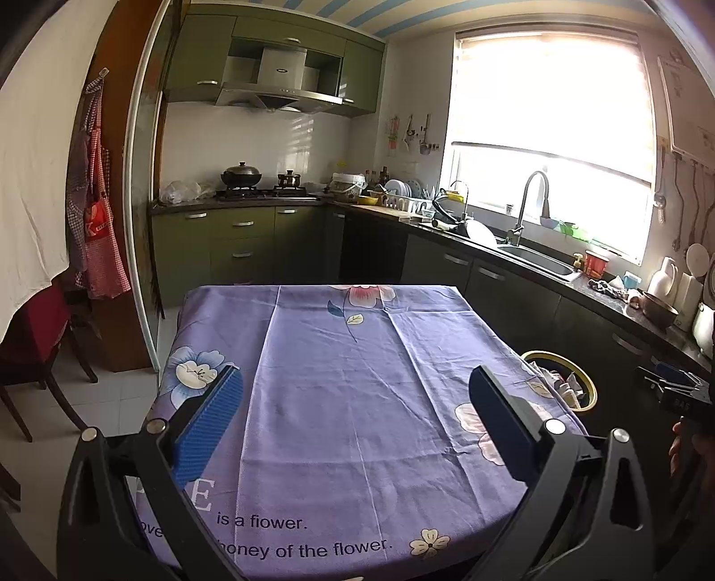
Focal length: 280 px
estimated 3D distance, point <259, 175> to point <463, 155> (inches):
58.5
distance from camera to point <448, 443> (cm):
29.1
